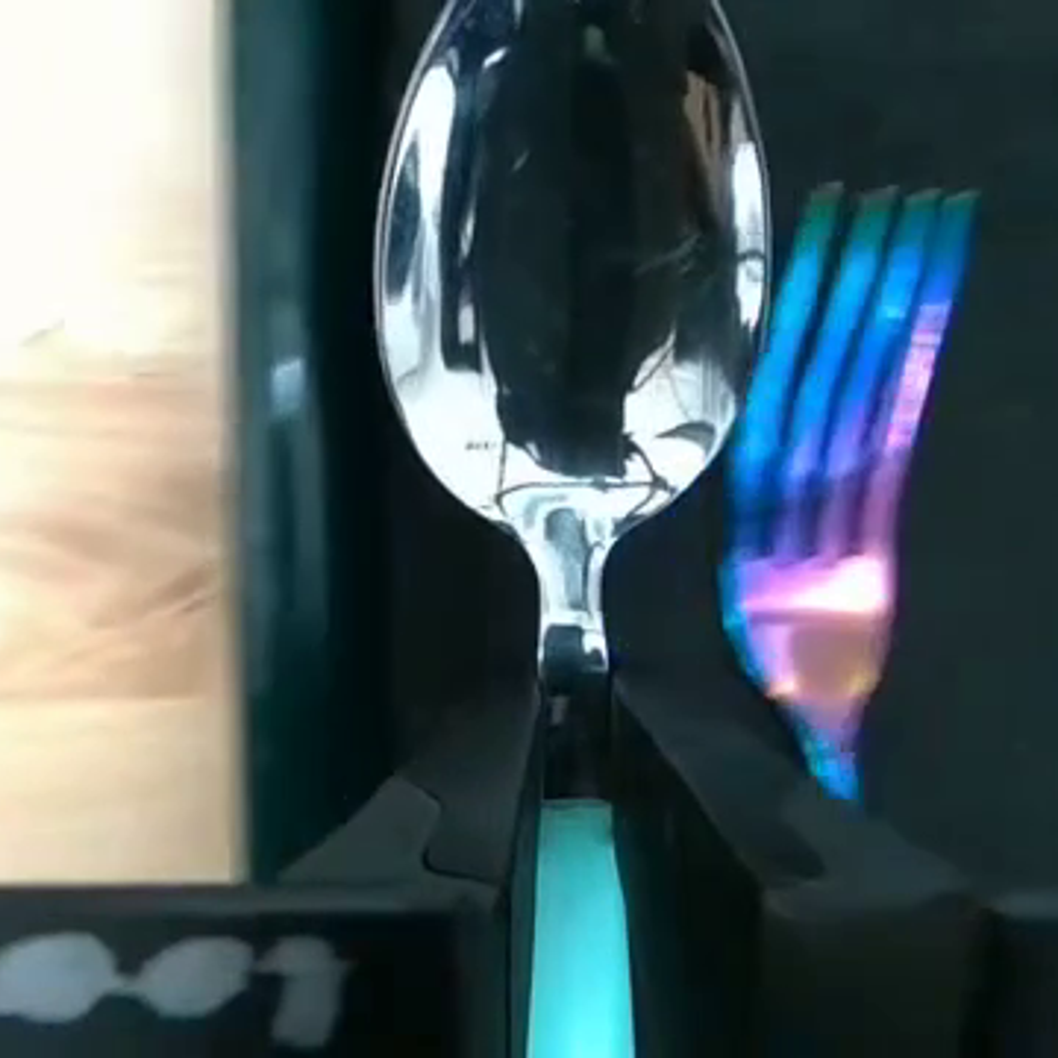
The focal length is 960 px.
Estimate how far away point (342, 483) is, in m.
0.108
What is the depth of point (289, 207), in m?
0.106
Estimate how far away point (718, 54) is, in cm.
9.1
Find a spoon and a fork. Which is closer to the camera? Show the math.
Spoon: pixel (577, 186), depth ≈ 9.1 cm
Fork: pixel (877, 260), depth ≈ 13.4 cm
Compare the depths: 9.1 < 13.4
Closer to the camera: spoon
